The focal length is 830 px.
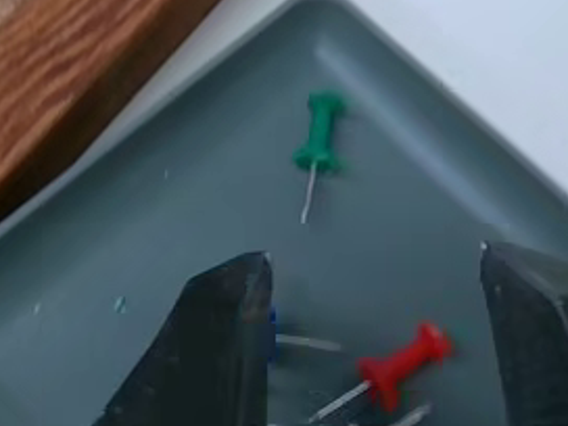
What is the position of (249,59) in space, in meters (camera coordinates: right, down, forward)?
(-0.006, -0.026, 0.140)

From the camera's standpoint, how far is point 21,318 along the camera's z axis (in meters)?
0.125

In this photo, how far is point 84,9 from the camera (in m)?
0.132

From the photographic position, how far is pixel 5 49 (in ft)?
0.422

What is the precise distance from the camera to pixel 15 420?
0.120 meters

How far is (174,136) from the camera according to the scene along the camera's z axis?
0.443ft

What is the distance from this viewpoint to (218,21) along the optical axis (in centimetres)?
15.1

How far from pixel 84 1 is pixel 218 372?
0.083m

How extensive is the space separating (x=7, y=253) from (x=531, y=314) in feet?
0.257

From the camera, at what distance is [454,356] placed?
130 mm

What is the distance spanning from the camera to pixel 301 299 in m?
0.132

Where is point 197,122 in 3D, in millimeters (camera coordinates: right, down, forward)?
(-14, -15, 137)

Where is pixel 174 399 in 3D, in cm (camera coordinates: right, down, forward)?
(-0.9, 1.5, 6.8)

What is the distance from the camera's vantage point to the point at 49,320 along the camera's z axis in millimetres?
126
